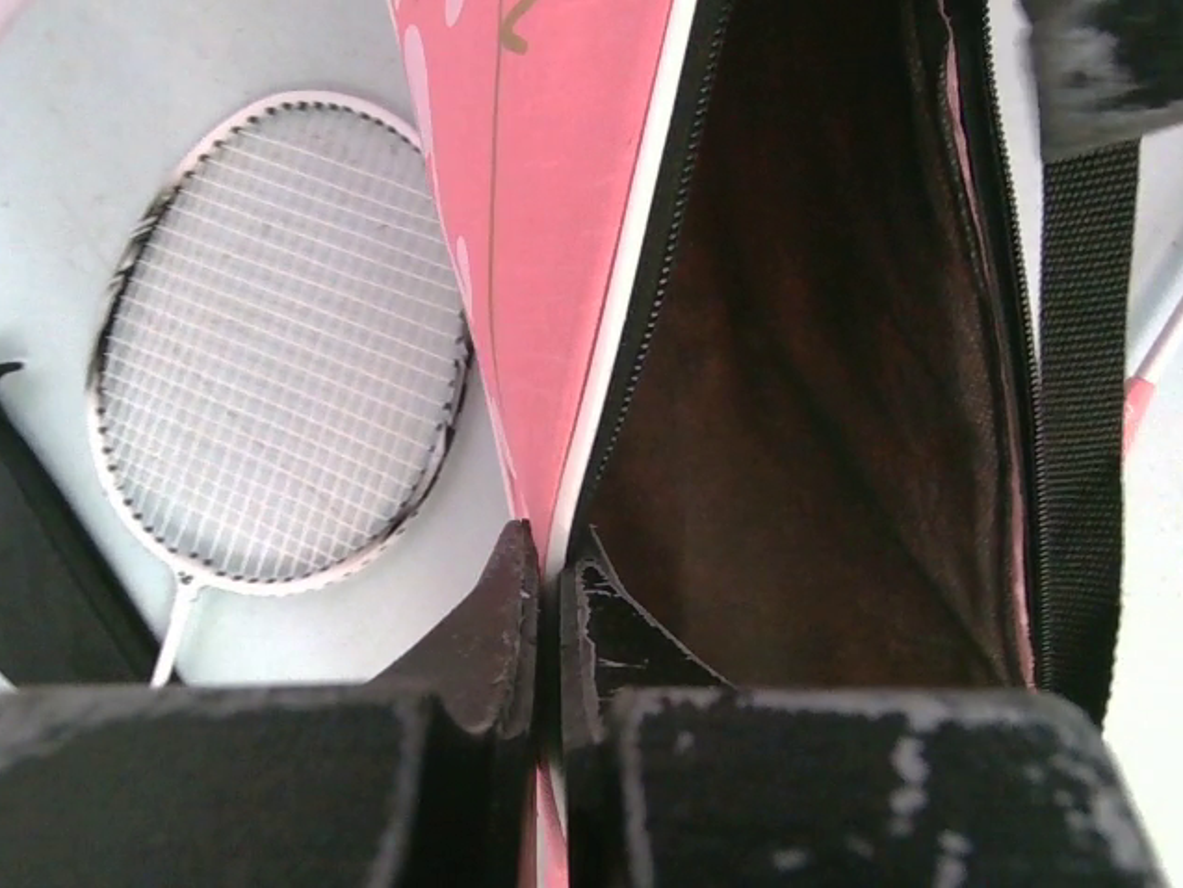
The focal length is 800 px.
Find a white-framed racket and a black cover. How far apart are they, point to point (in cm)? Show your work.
White-framed racket: pixel (283, 359), depth ≈ 38.8 cm
Black cover: pixel (41, 626), depth ≈ 41.1 cm
Offset in the image plane ≈ 19.1 cm
Depth offset = 41.1 − 38.8 = 2.3 cm
Total distance = √(offset in the image plane² + depth offset²) = √(19.1² + 2.3²) = 19.2 cm
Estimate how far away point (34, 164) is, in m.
0.428
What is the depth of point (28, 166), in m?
0.429
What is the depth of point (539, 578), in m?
0.115
